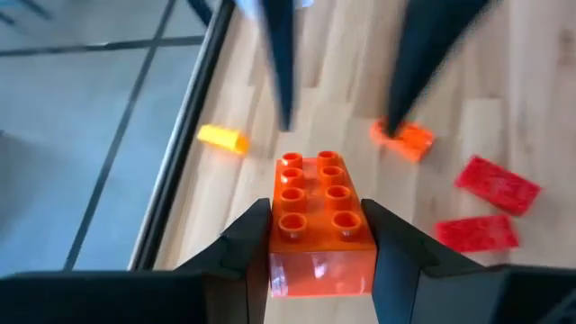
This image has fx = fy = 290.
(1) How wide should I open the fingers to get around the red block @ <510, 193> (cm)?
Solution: 3.4cm
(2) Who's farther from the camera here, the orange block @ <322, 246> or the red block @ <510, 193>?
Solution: the red block
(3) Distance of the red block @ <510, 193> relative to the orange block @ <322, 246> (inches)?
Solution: 10.8in
